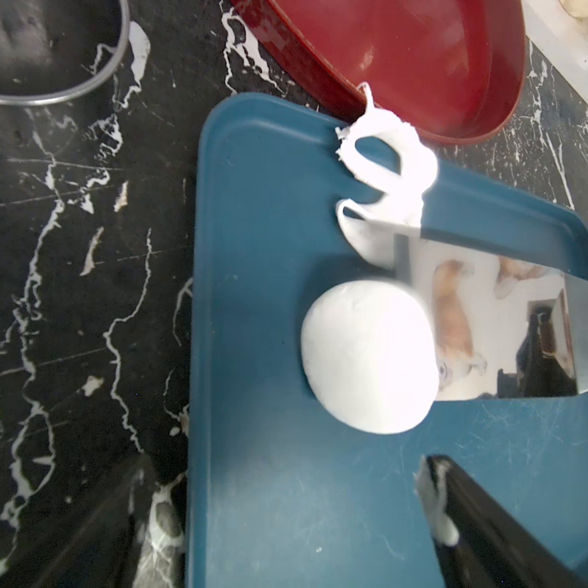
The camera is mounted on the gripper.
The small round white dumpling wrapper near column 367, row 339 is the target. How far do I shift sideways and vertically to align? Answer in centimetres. 3.3 to the right; 0.4 up
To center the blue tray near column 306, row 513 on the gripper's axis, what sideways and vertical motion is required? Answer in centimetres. 0.7 to the right; 6.2 down
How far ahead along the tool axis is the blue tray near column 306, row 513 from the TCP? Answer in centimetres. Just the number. 2.6
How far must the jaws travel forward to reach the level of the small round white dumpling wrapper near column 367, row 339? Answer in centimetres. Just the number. 5.6
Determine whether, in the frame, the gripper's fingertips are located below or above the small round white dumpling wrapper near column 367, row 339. below
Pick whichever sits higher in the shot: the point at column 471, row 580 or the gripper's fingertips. the gripper's fingertips
